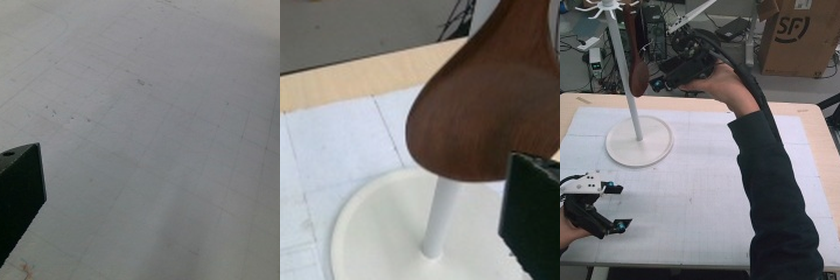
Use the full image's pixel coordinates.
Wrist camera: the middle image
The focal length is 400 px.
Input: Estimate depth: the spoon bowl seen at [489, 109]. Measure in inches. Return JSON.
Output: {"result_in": 7.9}
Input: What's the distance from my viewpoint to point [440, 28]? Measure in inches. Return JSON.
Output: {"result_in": 65.9}
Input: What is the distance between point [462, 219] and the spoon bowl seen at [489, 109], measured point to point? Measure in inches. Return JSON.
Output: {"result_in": 10.3}
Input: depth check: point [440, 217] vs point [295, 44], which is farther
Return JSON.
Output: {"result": "point [295, 44]"}
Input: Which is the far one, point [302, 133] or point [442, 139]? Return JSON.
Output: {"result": "point [302, 133]"}
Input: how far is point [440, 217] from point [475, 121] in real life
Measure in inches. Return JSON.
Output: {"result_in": 6.3}
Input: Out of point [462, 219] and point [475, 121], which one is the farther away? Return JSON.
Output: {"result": "point [462, 219]"}
